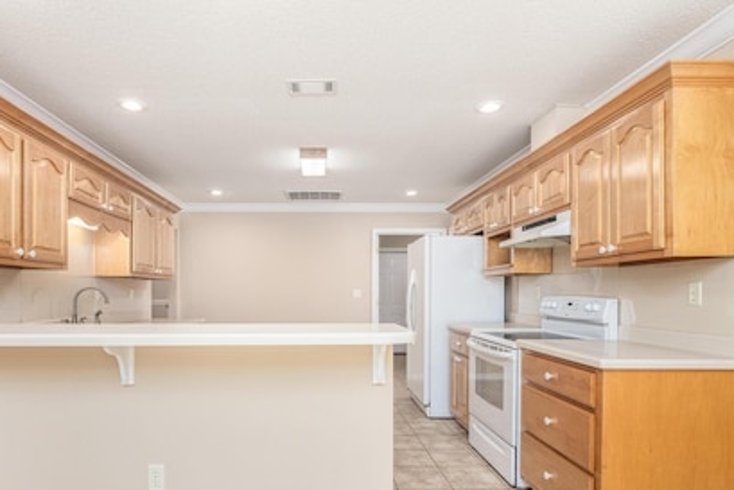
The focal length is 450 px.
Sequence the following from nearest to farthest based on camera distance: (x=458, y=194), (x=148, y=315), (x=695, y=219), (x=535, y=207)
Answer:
(x=695, y=219) < (x=535, y=207) < (x=148, y=315) < (x=458, y=194)

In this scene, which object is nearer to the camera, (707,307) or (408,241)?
(707,307)

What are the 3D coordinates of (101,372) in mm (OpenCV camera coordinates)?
(-1072, 513, 1632)

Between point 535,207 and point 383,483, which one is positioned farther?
point 535,207

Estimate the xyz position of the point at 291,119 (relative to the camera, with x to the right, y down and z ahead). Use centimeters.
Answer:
(-53, -82, 306)

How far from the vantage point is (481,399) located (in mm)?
3177

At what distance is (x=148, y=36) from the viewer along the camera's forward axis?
6.73 ft

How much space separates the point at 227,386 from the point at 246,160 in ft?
8.69

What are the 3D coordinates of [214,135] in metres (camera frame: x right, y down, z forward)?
(-1.15, -0.79, 3.30)

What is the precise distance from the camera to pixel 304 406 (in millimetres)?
1723

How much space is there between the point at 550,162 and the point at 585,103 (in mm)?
391

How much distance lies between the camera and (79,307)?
327 centimetres

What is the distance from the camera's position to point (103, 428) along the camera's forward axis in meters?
1.61

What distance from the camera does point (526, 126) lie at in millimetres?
3388

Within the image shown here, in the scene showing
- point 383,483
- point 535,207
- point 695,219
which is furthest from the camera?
point 535,207

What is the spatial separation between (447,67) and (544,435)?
1.98 meters

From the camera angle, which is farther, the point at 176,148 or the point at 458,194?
the point at 458,194

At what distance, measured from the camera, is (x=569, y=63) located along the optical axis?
2516 mm

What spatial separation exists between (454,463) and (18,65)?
3487 mm

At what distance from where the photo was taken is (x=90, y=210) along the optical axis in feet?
9.69

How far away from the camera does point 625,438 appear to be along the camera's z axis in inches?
75.5

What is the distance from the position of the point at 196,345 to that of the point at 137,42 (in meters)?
1.48

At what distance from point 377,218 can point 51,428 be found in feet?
15.6
